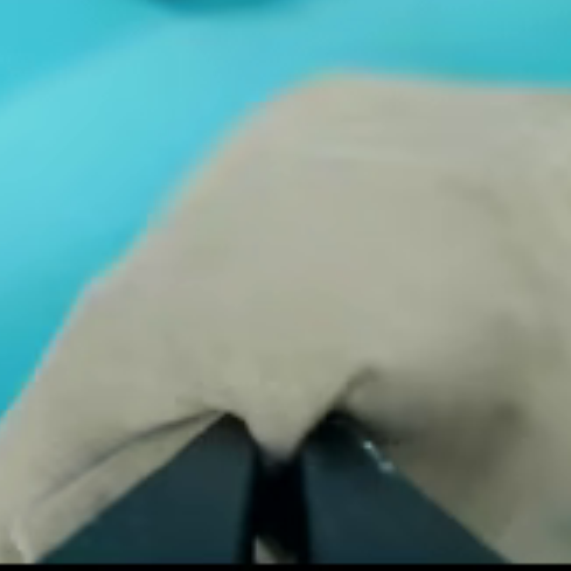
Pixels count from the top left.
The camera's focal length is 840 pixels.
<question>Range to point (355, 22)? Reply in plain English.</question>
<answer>Roughly 60.8 centimetres from the viewpoint.</answer>
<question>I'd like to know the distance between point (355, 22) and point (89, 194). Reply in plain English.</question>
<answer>They're about 22.8 centimetres apart.</answer>
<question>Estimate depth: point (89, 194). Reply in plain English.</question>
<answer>Maybe 60.1 centimetres.</answer>
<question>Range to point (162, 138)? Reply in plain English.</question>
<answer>60.6 centimetres or so.</answer>
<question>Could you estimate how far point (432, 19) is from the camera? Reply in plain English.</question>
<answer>That's 59.4 centimetres.</answer>
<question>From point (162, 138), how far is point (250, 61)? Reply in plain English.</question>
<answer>Estimated: 8.6 centimetres.</answer>
